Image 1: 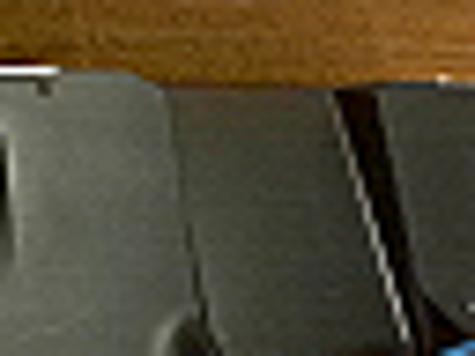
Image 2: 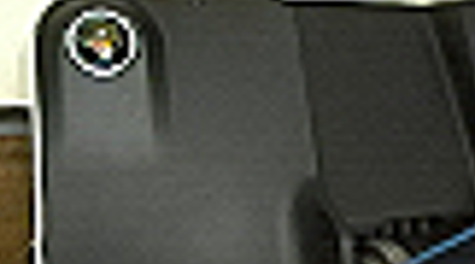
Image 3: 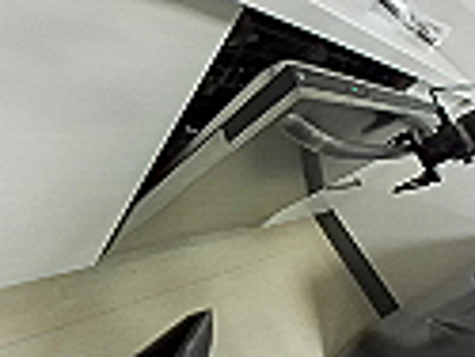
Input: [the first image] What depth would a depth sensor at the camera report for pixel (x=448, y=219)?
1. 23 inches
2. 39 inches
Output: 1
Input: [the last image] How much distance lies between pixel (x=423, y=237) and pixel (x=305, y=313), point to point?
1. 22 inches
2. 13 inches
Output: 1
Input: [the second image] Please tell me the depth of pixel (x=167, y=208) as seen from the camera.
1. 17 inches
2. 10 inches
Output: 1
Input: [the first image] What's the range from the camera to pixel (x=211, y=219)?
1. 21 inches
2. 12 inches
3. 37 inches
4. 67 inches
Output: 1
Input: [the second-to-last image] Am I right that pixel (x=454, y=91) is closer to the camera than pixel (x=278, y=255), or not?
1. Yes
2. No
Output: 2
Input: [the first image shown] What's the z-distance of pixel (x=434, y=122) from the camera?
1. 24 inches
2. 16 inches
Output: 1
